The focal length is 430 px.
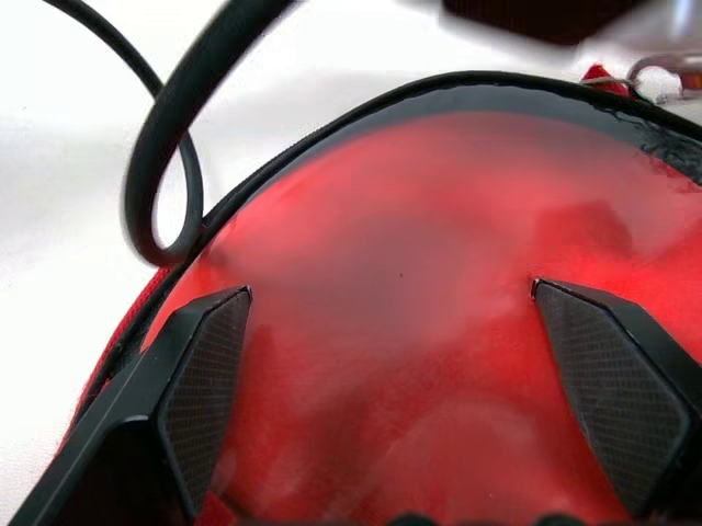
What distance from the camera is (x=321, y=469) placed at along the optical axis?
8.7cm

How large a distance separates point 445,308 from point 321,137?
0.069 m

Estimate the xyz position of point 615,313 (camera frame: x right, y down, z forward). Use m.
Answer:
(0.047, 0.009, 0.074)

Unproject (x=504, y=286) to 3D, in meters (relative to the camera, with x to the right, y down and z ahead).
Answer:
(0.039, 0.006, 0.107)

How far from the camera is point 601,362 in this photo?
0.246 ft

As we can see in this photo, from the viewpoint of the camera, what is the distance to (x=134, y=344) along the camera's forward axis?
100 millimetres

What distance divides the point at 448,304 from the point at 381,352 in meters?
0.021

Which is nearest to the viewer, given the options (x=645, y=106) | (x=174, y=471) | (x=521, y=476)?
(x=174, y=471)

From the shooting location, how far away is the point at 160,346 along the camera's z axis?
68 millimetres

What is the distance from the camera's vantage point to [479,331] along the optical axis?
0.333ft

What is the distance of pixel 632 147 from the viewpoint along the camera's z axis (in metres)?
0.125

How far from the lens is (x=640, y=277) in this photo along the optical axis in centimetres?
10.8

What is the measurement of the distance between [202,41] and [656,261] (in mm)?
116

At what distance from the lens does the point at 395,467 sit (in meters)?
0.088

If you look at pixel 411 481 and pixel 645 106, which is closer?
pixel 411 481

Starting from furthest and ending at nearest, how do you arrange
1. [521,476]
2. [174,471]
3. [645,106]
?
[645,106], [521,476], [174,471]

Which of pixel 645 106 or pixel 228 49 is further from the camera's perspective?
pixel 645 106

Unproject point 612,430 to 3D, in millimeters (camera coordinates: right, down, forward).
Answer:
(44, 28, 71)

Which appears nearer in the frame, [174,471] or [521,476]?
[174,471]

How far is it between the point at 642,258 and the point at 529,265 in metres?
0.030

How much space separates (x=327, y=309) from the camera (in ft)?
0.344

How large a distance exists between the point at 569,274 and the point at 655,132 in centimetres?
5.8
